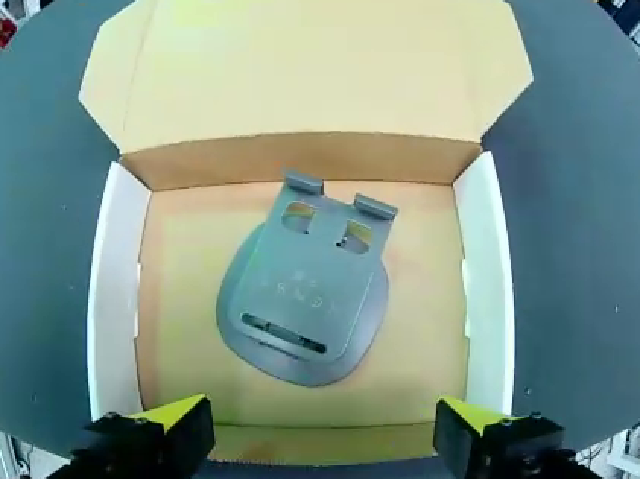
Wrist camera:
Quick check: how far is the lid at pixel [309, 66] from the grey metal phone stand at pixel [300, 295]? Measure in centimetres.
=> 11.3 cm
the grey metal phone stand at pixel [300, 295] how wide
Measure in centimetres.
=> 8.2 cm
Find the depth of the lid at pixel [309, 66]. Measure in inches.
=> 5.1 in
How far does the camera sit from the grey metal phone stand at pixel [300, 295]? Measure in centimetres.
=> 14.5 cm
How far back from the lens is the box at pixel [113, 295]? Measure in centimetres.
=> 14.3 cm
